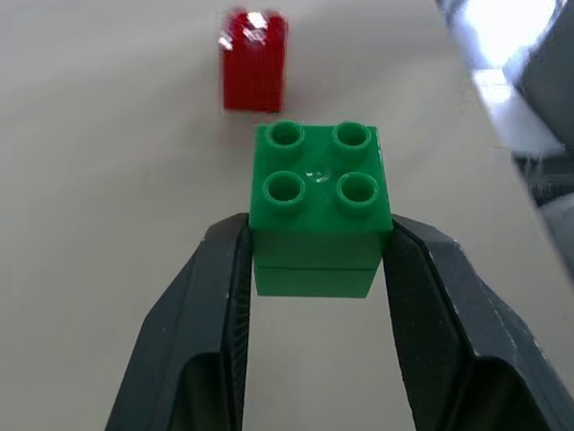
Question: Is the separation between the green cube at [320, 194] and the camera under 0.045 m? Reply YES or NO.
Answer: NO

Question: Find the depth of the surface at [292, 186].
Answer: 0.095 m

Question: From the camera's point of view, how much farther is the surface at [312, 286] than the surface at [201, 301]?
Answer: 0.044 m

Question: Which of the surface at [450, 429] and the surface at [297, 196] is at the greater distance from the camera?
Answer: the surface at [297, 196]

